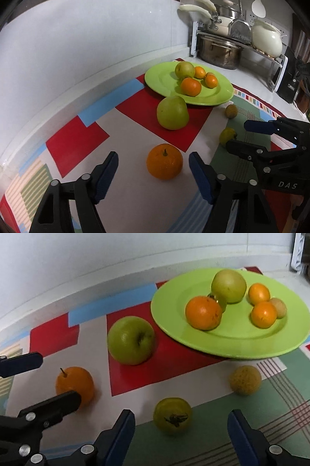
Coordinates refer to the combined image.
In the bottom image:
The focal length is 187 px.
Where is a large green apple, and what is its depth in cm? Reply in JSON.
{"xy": [130, 340], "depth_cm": 16.6}
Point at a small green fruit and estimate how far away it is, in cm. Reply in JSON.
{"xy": [173, 416], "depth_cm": 12.7}
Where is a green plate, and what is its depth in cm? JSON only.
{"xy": [172, 311], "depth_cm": 23.2}
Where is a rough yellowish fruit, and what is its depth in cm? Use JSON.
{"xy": [245, 379], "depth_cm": 14.8}
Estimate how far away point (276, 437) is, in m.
0.13
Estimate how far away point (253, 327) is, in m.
0.21
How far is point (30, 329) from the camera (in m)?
0.26
